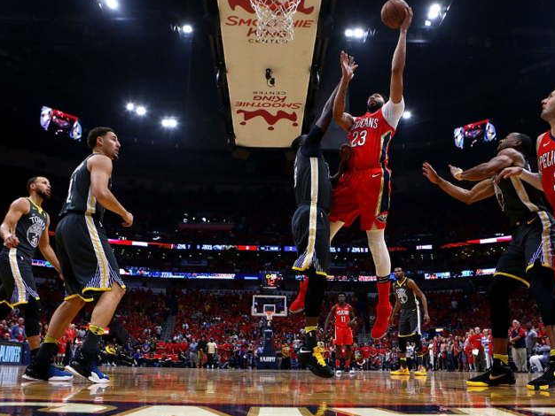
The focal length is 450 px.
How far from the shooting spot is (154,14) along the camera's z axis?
1662 centimetres

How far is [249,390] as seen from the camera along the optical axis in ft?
9.52

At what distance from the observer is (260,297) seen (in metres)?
19.9

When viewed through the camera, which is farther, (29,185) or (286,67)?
(286,67)

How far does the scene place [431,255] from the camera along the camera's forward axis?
33.1 meters

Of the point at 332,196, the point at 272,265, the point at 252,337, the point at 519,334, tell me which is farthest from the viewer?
the point at 272,265

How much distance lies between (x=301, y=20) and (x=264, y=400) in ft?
22.2

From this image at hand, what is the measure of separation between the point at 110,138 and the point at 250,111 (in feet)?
19.1

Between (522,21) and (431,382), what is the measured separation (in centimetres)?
1727

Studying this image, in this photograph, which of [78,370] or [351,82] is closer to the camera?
[78,370]

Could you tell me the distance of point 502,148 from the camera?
4.02 m

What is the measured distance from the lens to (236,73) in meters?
8.67

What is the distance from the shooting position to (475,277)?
30.1 m

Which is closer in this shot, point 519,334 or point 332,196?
point 332,196

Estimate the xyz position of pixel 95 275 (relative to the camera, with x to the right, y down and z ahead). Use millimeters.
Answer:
(-1396, 520, 3453)

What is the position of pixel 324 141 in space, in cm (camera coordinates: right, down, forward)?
(98, -141, 954)

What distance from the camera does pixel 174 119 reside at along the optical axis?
87.8ft

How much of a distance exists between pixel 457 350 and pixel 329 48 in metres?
12.2

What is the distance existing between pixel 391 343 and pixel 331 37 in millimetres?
18618

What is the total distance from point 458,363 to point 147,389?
52.1 ft

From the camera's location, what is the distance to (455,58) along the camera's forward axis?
789 inches

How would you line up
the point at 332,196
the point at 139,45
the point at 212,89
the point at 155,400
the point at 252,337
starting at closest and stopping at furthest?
the point at 155,400 → the point at 332,196 → the point at 212,89 → the point at 139,45 → the point at 252,337

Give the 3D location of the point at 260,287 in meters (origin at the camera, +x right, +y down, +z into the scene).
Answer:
(-1.26, 5.78, 32.76)
